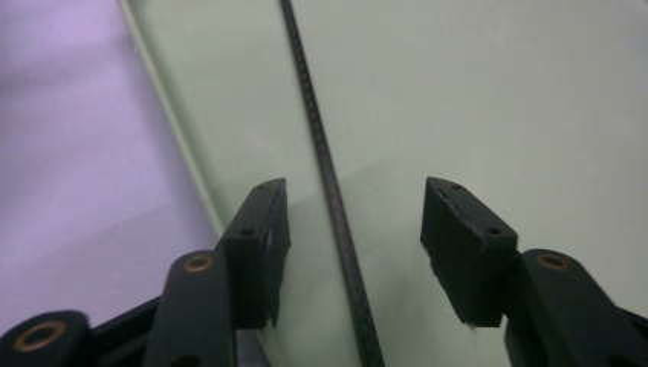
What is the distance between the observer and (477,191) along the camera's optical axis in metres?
0.138

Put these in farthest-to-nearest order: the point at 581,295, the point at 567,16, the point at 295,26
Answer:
the point at 567,16, the point at 295,26, the point at 581,295

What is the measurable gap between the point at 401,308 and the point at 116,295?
8.4 cm

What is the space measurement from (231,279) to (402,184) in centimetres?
7.7

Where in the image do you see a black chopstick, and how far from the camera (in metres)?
(326, 161), 0.117 metres

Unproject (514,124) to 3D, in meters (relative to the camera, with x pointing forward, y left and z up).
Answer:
(0.170, -0.099, 0.030)

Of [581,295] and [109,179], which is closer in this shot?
[581,295]

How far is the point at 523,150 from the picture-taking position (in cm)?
16.4

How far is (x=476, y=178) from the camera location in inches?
5.59

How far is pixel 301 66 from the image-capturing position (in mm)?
142

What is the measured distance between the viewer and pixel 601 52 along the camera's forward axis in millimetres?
225

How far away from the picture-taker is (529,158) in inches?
6.44

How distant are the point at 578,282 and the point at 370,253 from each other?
53mm

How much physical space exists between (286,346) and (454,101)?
13.7 cm

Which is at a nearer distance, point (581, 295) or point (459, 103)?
point (581, 295)

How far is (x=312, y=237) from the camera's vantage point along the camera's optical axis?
10.0 centimetres

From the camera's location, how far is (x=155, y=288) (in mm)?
99

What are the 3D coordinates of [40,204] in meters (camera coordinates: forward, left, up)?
(0.100, 0.086, -0.007)
